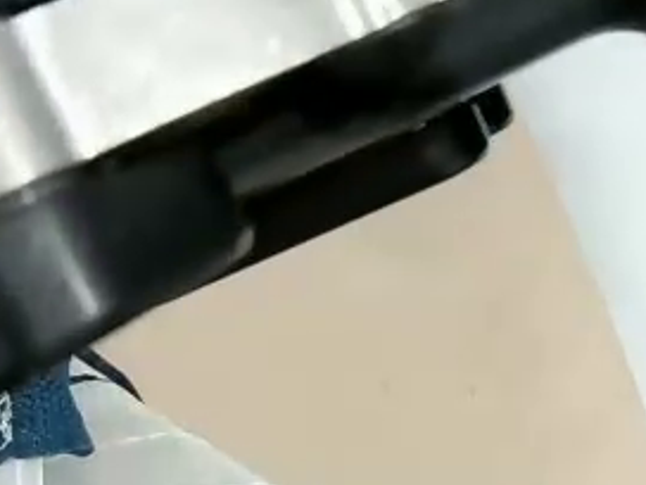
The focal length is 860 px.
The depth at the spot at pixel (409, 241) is 60 centimeters.
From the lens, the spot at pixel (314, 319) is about 52 centimeters away.
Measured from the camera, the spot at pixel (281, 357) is 49 centimeters away.
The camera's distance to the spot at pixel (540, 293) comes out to 68 centimeters.
